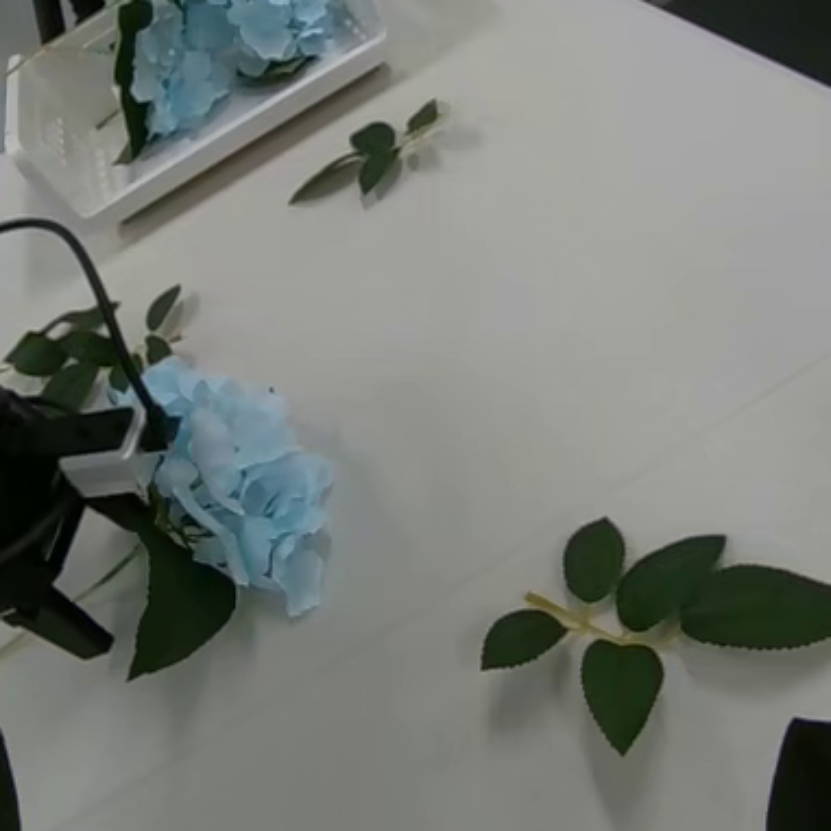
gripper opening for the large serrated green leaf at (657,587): 3 centimetres.
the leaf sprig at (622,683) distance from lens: 34 centimetres.
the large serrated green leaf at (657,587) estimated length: 5 centimetres.
